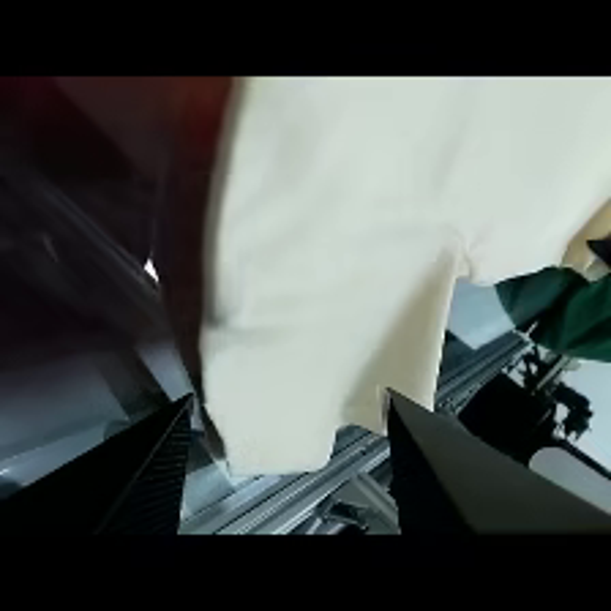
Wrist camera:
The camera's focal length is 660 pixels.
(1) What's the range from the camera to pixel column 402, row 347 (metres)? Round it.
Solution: 0.33
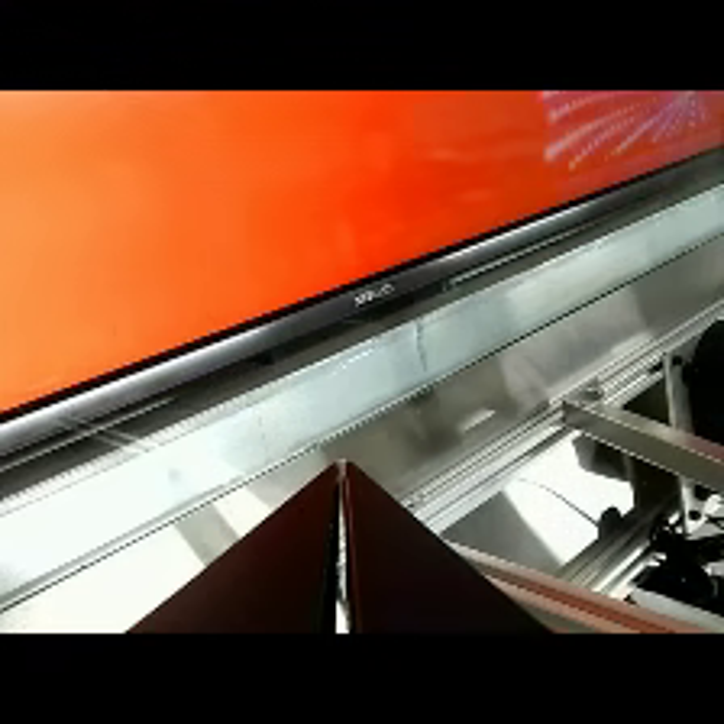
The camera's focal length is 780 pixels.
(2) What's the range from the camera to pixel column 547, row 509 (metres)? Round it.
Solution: 0.52
